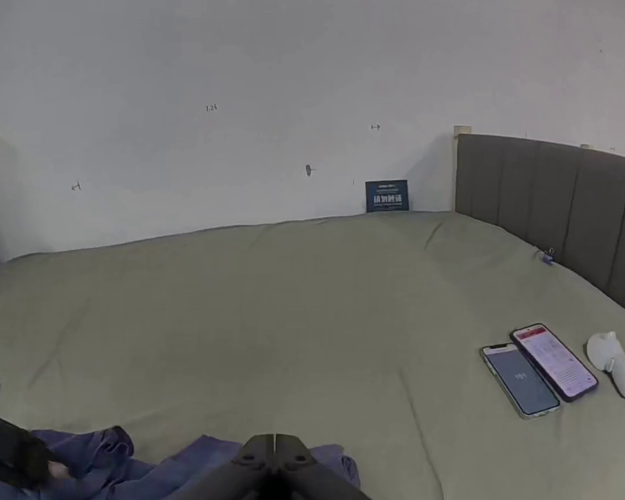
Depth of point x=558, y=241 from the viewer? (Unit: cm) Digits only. 67.4
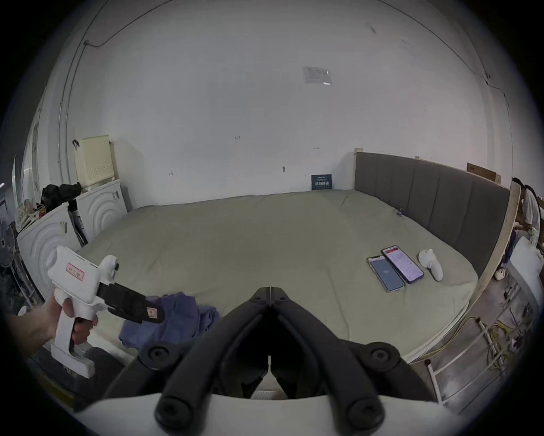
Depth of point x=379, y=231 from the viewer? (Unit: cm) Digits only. 56.5
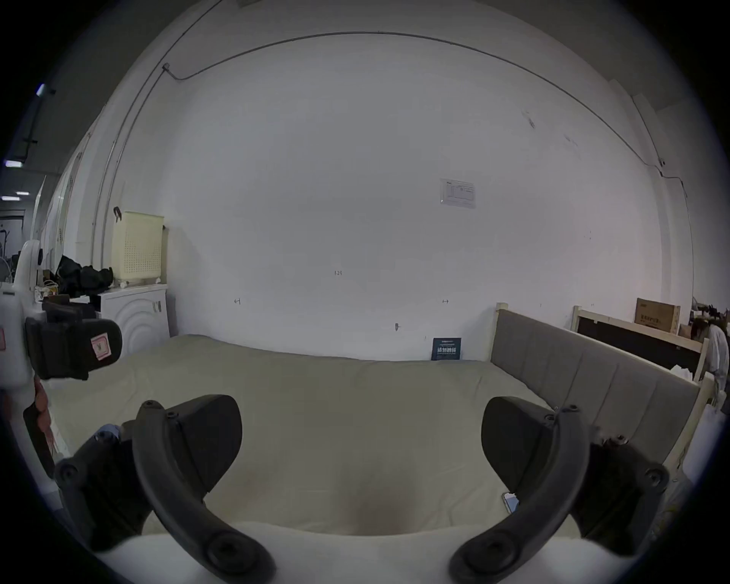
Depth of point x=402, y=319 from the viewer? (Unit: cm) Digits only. 119.4
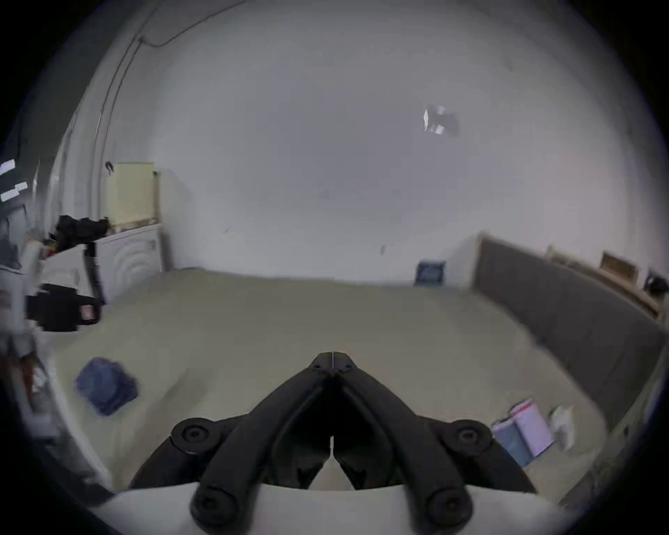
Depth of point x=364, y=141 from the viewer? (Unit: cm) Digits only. 51.5
